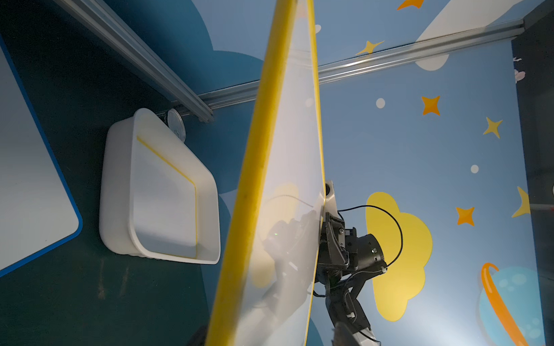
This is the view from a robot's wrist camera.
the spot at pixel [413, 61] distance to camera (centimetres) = 66
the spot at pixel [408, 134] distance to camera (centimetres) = 65
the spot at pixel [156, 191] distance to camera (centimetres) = 47
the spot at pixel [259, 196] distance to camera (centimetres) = 7
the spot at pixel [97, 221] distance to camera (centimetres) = 32
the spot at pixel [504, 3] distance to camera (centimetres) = 54
